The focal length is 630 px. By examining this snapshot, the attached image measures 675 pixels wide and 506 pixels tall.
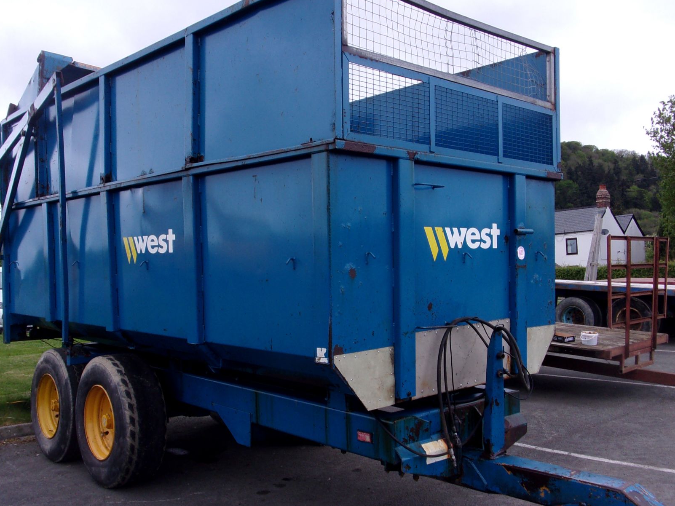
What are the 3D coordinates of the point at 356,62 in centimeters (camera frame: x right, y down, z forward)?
(11, -107, 353)

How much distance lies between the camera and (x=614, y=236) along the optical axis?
29.0 feet

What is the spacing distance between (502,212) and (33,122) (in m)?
4.70

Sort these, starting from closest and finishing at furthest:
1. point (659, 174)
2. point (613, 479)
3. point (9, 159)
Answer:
point (613, 479) < point (9, 159) < point (659, 174)

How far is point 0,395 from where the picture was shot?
7.41 meters

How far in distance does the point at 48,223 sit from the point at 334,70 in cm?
392

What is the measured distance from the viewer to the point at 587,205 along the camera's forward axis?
7143 centimetres

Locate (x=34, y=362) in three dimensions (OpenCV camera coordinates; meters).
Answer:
(-4.63, 1.69, 9.71)

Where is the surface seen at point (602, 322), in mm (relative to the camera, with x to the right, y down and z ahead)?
(5428, 1416, 12596)

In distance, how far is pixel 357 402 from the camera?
374 cm

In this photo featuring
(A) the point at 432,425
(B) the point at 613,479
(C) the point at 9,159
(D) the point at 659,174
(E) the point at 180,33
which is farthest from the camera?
(D) the point at 659,174

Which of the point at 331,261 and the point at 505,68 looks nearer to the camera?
the point at 331,261

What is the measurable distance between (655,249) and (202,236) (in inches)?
246

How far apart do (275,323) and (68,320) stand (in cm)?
295

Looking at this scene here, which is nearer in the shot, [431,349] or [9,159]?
[431,349]

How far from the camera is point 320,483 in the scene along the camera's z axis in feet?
17.0

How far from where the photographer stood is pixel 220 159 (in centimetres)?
417

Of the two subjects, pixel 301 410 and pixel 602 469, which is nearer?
pixel 301 410

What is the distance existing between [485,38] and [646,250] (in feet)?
132

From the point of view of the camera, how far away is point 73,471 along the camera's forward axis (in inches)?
224

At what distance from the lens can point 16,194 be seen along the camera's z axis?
6792mm

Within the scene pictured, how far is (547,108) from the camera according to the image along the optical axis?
4.87 m

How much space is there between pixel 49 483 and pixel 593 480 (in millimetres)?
4436
